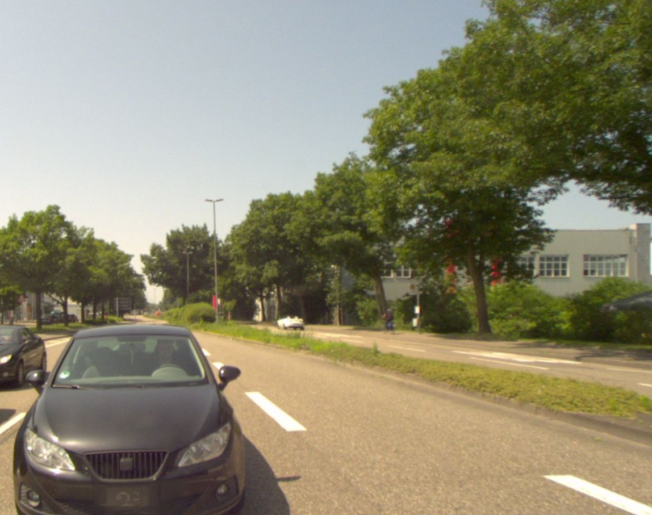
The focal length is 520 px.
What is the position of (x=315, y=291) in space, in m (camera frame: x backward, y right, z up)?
(-65.24, -2.00, -4.09)

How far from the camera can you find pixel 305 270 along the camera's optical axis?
223 feet

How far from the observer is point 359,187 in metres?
41.8

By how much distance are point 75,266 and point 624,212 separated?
106 feet

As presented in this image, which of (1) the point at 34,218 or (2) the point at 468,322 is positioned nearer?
(1) the point at 34,218

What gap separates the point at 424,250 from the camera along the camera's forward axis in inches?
1361

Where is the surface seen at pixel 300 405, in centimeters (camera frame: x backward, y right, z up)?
(-905, -49, -255)

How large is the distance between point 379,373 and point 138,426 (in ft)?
32.2

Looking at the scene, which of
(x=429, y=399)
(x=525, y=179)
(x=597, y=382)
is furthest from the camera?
(x=525, y=179)

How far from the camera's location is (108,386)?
16.0 feet

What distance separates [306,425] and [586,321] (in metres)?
29.3

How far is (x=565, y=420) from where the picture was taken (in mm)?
7586

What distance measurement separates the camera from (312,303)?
6912cm

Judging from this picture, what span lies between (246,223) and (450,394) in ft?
188

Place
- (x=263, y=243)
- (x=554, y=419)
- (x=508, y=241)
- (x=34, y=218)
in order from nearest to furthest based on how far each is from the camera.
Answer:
(x=554, y=419) < (x=508, y=241) < (x=34, y=218) < (x=263, y=243)

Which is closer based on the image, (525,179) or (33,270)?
(525,179)

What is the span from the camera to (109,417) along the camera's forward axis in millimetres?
3407

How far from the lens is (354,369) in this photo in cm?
1402

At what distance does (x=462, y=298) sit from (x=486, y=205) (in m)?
27.0

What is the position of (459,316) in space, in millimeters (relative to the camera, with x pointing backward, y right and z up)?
(-45669, 9577, -4866)

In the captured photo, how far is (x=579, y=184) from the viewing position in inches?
921

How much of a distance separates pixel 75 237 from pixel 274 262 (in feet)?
84.0

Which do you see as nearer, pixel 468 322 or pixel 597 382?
pixel 597 382
